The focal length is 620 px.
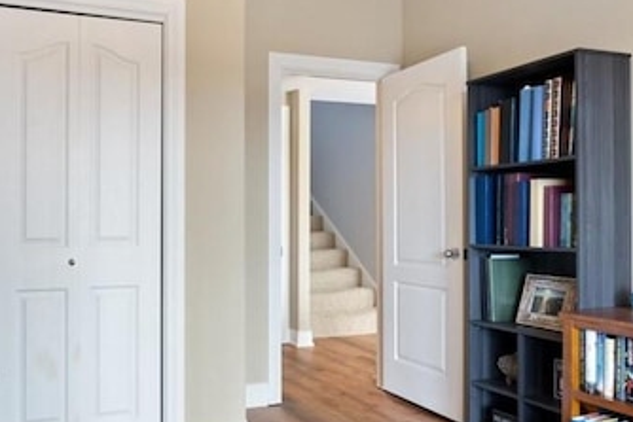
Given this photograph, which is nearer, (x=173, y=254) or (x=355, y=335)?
(x=173, y=254)

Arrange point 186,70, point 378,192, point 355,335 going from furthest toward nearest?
point 355,335 → point 378,192 → point 186,70

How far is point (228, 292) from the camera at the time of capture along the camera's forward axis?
2746mm

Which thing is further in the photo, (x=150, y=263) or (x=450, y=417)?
(x=450, y=417)

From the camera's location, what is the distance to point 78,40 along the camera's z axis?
2.49 meters

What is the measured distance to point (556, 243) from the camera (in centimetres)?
278

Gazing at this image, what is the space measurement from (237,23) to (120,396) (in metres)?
1.73

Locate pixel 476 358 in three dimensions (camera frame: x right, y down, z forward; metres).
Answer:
(0.76, 0.73, 3.14)

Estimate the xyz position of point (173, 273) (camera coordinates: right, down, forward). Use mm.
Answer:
(-619, 269, 2598)

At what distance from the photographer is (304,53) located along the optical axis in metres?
3.80

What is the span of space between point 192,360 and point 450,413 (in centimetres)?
149

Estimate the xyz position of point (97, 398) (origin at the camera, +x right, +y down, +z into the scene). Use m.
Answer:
(-0.92, 0.79, 2.45)

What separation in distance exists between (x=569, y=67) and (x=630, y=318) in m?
1.11

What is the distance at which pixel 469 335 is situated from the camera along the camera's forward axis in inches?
127

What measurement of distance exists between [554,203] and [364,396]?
171cm

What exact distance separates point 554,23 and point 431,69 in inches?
23.7

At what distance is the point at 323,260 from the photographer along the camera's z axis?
7.05 m

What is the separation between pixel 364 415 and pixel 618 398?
1.45 metres

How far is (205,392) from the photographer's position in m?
2.67

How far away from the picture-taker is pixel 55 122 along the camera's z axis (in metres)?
2.42

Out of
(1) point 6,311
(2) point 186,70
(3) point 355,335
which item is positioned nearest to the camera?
(1) point 6,311

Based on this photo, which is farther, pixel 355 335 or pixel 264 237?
pixel 355 335

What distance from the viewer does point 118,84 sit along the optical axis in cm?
256
